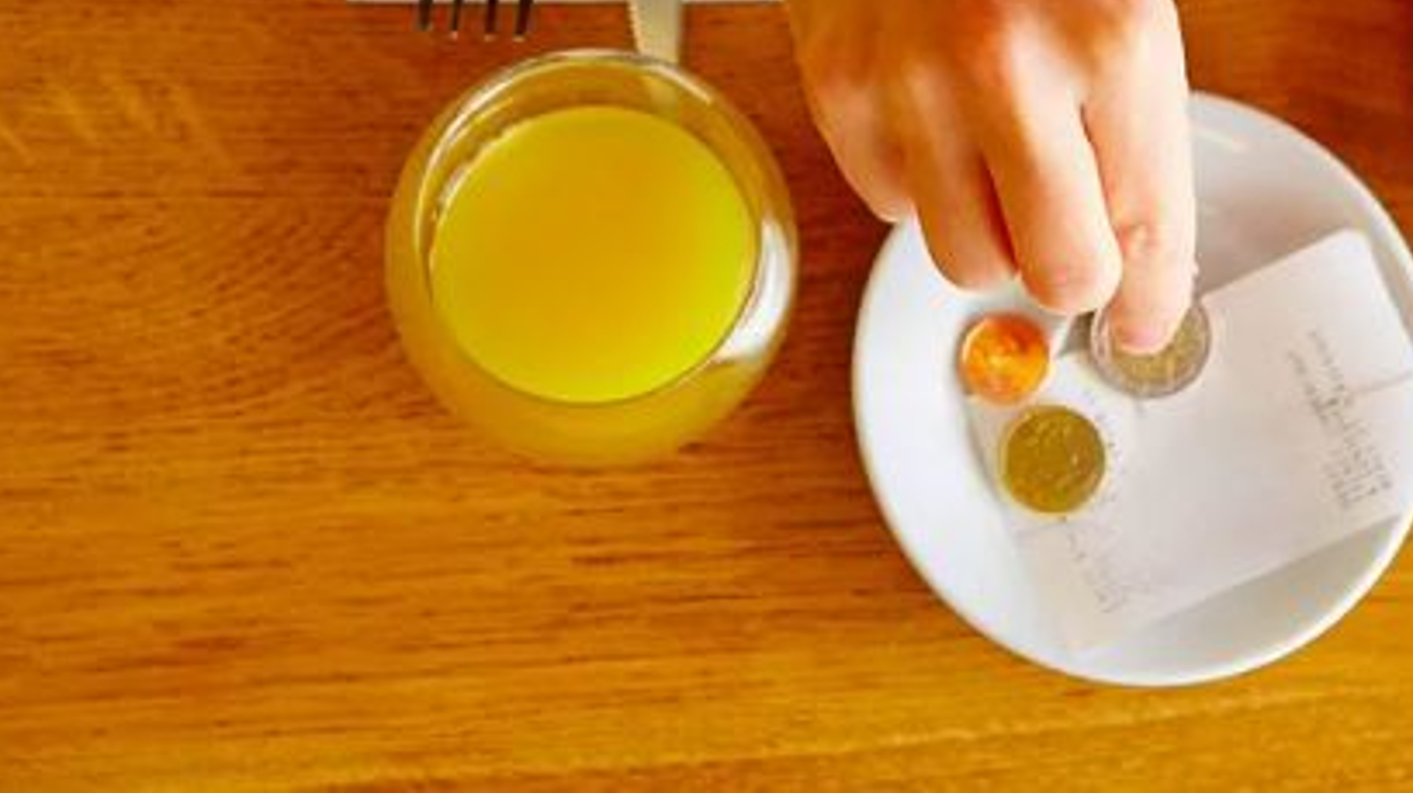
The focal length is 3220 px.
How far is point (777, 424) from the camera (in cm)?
72.0
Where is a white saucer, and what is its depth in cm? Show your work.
Position in the image: (957, 489)
Endpoints: (922, 573), (1373, 199)
Size in pixels = √((1373 - 922)² + (573 - 199)²) = 586 px
Real size ≈ 12.9 cm
Depth = focal length · real size / size in pixels = 3220 · 12.9 / 586 = 70.9 cm
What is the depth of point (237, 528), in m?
0.709
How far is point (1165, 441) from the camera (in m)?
0.715
